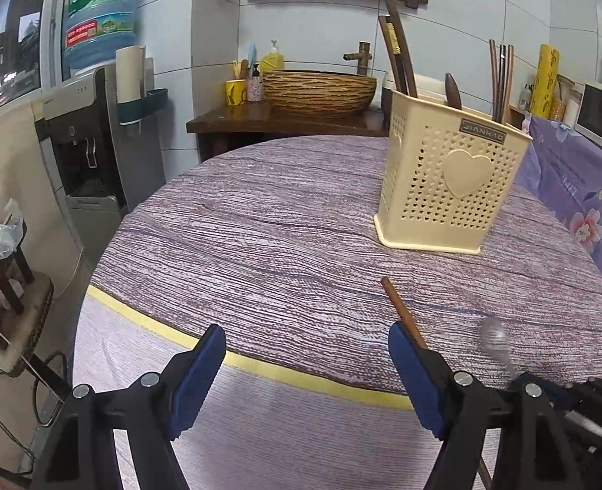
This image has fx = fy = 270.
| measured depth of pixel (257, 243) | 26.5 centimetres |
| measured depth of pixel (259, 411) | 14.2 centimetres |
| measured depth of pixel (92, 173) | 64.8 centimetres |
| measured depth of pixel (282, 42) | 90.5 centimetres |
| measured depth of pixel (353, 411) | 14.3 centimetres |
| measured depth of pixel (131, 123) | 59.2 centimetres |
